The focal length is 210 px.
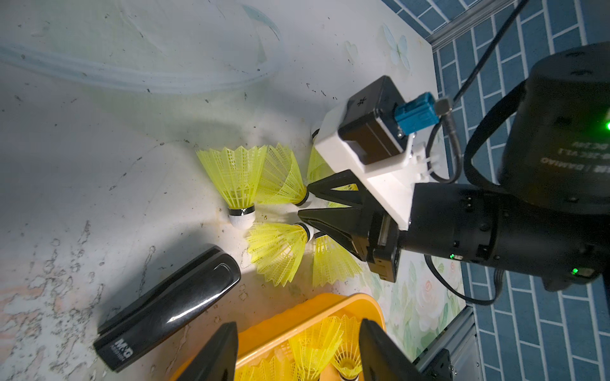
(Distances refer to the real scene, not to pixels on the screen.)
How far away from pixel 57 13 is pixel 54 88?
2.22 inches

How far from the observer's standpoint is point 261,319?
0.781 feet

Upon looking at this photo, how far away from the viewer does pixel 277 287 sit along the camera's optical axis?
0.252 meters

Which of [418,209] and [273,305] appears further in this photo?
[273,305]

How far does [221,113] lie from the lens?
23.1cm

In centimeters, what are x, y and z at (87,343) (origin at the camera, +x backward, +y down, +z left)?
(-15.7, 9.6, 15.6)

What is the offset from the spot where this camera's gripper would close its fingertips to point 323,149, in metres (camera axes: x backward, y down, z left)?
(-0.017, -0.077, -0.013)

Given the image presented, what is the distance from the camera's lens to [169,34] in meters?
0.208

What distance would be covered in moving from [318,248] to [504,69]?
638 mm

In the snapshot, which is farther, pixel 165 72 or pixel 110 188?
pixel 165 72

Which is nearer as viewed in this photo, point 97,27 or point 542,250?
point 542,250

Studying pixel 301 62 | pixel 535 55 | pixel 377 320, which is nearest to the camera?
pixel 377 320

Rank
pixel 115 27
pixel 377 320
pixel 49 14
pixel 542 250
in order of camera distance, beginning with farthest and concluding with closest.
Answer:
pixel 377 320
pixel 115 27
pixel 49 14
pixel 542 250

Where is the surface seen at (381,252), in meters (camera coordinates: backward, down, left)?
(-0.152, 0.033, -0.060)

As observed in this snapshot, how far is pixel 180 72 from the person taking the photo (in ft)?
0.692

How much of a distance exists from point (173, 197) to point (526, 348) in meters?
0.841

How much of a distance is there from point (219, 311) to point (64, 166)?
0.548 feet

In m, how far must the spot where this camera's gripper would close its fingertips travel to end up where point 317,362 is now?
0.164

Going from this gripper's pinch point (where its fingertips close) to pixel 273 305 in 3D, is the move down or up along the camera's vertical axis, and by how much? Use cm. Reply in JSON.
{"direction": "down", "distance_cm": 6.0}

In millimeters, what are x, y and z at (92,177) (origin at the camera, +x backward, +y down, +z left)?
(-166, -20, 160)

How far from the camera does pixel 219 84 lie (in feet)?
0.763

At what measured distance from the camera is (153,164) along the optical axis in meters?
0.190

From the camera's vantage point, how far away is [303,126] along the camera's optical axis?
0.981ft

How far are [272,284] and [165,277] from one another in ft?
0.360

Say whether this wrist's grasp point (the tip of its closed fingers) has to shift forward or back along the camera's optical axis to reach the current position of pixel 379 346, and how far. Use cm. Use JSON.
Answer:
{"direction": "back", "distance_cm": 2.2}

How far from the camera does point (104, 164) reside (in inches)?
6.73

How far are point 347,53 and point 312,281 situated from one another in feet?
1.191
